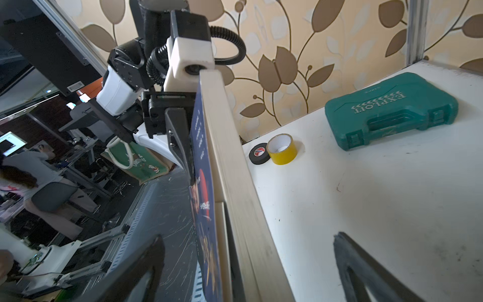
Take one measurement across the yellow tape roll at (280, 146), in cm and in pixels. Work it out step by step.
Real size ≈ 10.2 cm
Opposite edges: (276, 135), (287, 163)
Apparent size = sqrt((287 - 276)^2 + (163 - 135)^2) = 30 px
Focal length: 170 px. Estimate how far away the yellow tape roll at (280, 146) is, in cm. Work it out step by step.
Depth = focal length * real size / apparent size = 170 * 10.2 / 30 = 57.8 cm
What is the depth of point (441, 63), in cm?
53.8
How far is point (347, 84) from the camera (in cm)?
70.4
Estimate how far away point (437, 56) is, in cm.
56.5
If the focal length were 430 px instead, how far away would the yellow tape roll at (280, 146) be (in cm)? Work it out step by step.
Depth = focal length * real size / apparent size = 430 * 10.2 / 30 = 146.2 cm
